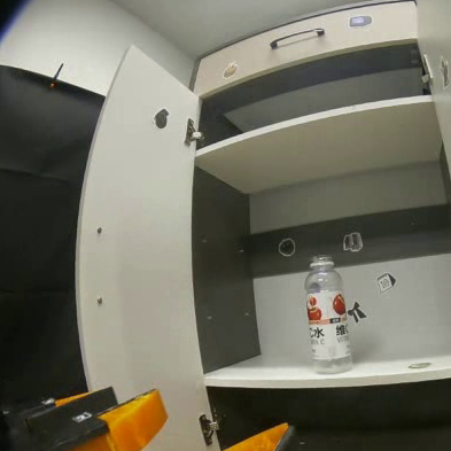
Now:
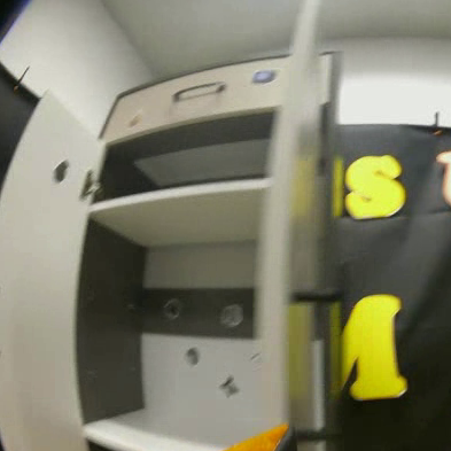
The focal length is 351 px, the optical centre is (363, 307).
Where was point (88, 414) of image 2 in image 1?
[208, 363]
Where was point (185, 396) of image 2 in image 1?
[306, 330]
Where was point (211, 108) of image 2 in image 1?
[315, 49]
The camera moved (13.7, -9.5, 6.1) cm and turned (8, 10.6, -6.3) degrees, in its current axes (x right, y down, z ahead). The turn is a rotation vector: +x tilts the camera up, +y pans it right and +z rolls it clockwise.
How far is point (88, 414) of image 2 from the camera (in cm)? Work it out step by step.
In image 1: (208, 363)
Lens distortion: too large to triangulate
Depth ≈ 52.3 cm
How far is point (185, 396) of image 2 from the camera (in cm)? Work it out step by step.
In image 1: (306, 330)
Lens distortion: too large to triangulate
Depth ≈ 74.6 cm
